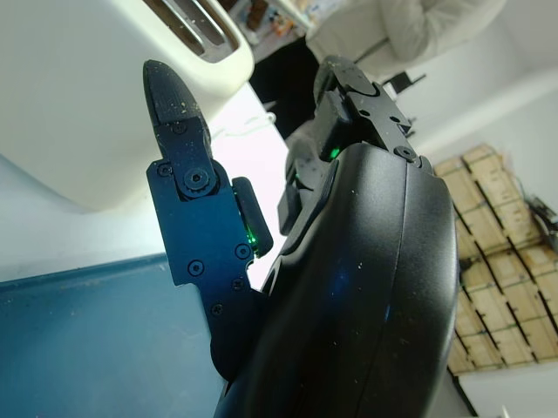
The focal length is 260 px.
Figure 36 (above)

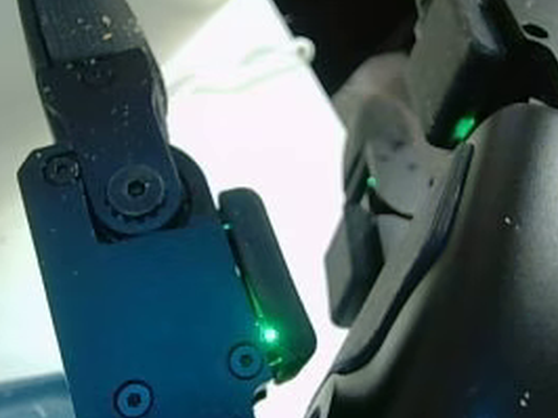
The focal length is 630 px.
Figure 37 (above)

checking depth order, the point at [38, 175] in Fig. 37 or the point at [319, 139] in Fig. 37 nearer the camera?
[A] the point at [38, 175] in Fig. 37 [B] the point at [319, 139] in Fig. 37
[A] the point at [38, 175] in Fig. 37
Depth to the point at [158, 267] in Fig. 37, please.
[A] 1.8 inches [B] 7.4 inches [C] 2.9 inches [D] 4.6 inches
[C] 2.9 inches
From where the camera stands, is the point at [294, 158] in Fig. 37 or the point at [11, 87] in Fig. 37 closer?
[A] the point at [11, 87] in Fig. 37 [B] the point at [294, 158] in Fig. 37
[A] the point at [11, 87] in Fig. 37
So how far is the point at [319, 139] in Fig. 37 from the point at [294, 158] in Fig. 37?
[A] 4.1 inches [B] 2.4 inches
[B] 2.4 inches
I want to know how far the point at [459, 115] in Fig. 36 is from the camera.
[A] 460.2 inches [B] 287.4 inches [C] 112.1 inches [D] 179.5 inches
[C] 112.1 inches
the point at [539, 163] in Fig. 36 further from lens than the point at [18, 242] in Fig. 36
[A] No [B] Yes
[B] Yes
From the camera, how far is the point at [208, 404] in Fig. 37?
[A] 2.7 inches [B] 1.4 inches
[A] 2.7 inches
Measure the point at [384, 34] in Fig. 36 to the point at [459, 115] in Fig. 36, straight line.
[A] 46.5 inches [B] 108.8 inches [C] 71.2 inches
[B] 108.8 inches
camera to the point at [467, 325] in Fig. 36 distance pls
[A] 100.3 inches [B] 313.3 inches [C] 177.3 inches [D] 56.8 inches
[A] 100.3 inches
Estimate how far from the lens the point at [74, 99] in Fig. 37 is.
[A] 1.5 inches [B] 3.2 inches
[B] 3.2 inches
